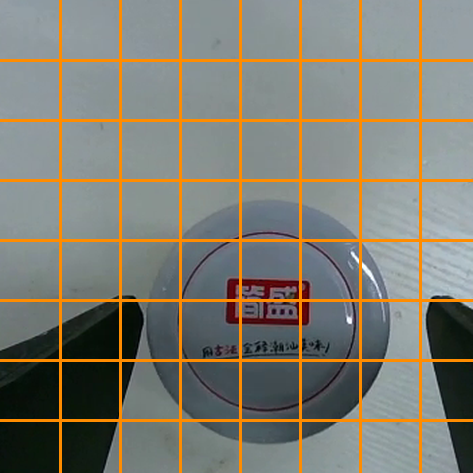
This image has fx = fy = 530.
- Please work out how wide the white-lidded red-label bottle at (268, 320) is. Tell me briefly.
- Around 61mm across.
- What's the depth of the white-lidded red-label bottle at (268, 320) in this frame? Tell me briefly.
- Maybe 130mm.
